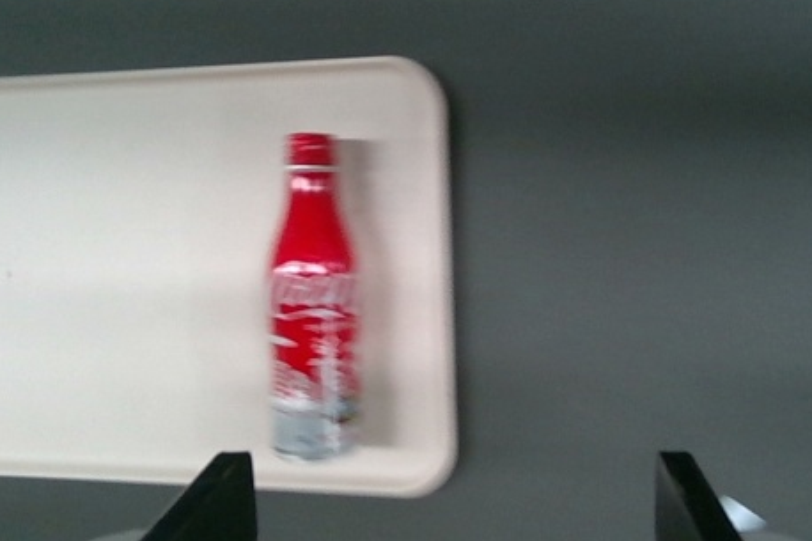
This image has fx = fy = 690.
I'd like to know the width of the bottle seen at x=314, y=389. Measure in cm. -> 4.9 centimetres.
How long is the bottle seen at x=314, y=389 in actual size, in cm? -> 19.5 centimetres.
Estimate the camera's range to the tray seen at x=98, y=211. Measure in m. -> 0.458 metres.
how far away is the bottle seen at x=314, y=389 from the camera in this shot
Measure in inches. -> 15.9 inches.
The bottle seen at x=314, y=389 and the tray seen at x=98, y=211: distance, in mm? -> 201 millimetres.
